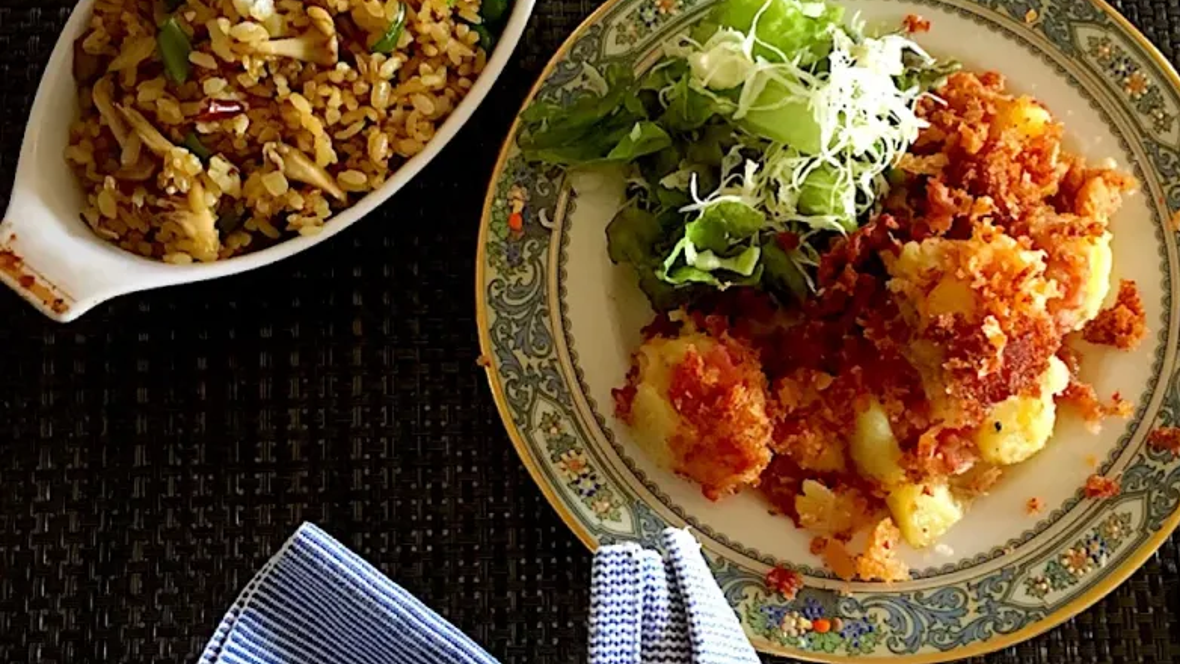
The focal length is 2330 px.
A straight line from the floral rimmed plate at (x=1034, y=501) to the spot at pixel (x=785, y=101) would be 4.7 in long.
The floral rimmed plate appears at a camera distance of 23.0 in.
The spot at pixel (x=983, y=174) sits 23.3 in from the camera.
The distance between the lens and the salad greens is 23.4 in.
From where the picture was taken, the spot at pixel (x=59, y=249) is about 22.2 in away.
